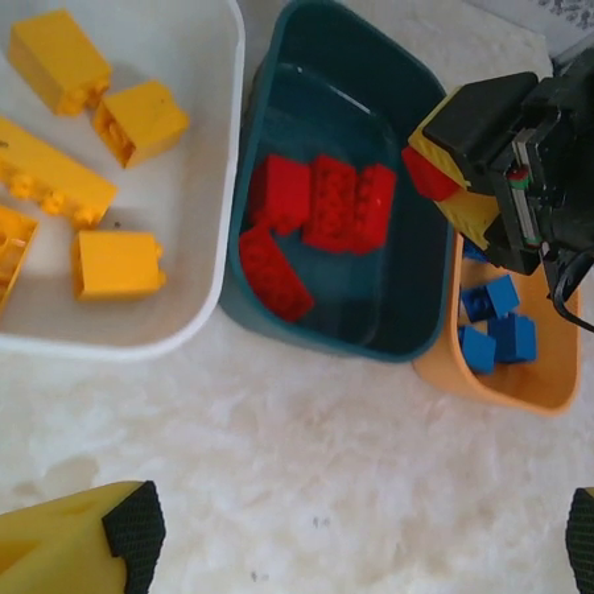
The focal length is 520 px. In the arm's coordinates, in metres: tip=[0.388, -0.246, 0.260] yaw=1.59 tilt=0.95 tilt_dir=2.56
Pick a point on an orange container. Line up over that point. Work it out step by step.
Orange container: at (541, 386)
Where the gripper would land: (85, 478)
Offset right in the image ≈ 0.359 m
Offset up in the image ≈ 0.081 m
Image right, in the arm's axes = (cos(yaw), sin(yaw)) = (cos(1.59), sin(1.59)) = (-0.019, 1.000)
Image up, in the arm's axes = (-sin(yaw), cos(yaw)) = (-1.000, -0.019)
Move = offset right × image right + offset up × image up = 0.359 × (-0.019, 1.000) + 0.081 × (-1.000, -0.019) = (-0.088, 0.357) m
Target = tip + move = (0.388, -0.246) + (-0.088, 0.357) = (0.300, 0.111) m
Distance to move = √((-0.088)² + 0.357²) = 0.368 m
Lined up before moving (within 0.02 m)? 0.368 ≥ 0.02, so no
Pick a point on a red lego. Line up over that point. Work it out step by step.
Red lego: at (268, 271)
Where the gripper would land: (85, 478)
Offset right in the image ≈ 0.086 m
Offset up in the image ≈ 0.130 m
Image right, in the arm's axes = (cos(yaw), sin(yaw)) = (cos(1.59), sin(1.59)) = (-0.019, 1.000)
Image up, in the arm's axes = (-sin(yaw), cos(yaw)) = (-1.000, -0.019)
Move = offset right × image right + offset up × image up = 0.086 × (-0.019, 1.000) + 0.130 × (-1.000, -0.019) = (-0.132, 0.084) m
Target = tip + move = (0.388, -0.246) + (-0.132, 0.084) = (0.256, -0.162) m
Distance to move = √((-0.132)² + 0.084²) = 0.156 m
Lined up before moving (within 0.02 m)? 0.156 ≥ 0.02, so no
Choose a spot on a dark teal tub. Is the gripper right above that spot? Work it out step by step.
Dark teal tub: at (338, 93)
Where the gripper would land: (85, 478)
Offset right in the image ≈ 0.144 m
Offset up in the image ≈ 0.305 m
Image right, in the arm's axes = (cos(yaw), sin(yaw)) = (cos(1.59), sin(1.59)) = (-0.019, 1.000)
Image up, in the arm's axes = (-sin(yaw), cos(yaw)) = (-1.000, -0.019)
Move = offset right × image right + offset up × image up = 0.144 × (-0.019, 1.000) + 0.305 × (-1.000, -0.019) = (-0.308, 0.138) m
Target = tip + move = (0.388, -0.246) + (-0.308, 0.138) = (0.080, -0.108) m
Distance to move = √((-0.308)² + 0.138²) = 0.338 m
Lined up (within 0.02 m)? 0.338 ≥ 0.02, so no
